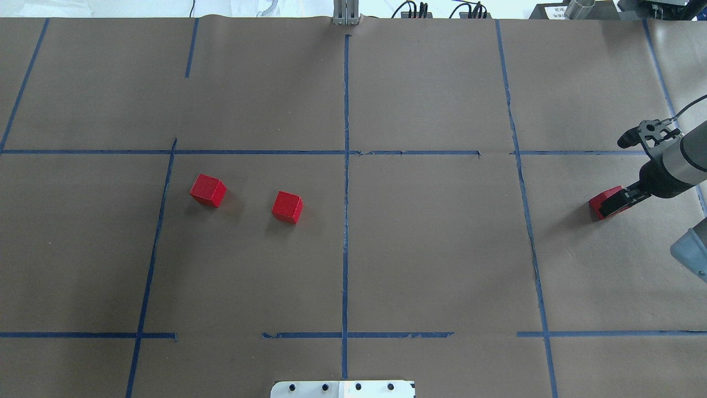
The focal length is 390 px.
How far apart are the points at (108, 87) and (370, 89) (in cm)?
64.8
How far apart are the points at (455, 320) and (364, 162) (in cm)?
38.8
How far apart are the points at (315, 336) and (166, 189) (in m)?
0.458
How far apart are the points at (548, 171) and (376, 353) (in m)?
0.560
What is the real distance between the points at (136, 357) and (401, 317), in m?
0.516
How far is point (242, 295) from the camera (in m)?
0.783
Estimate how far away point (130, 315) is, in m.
0.764
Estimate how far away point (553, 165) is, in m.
0.891
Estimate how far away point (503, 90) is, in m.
0.964
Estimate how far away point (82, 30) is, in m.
1.020
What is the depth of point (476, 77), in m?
0.977
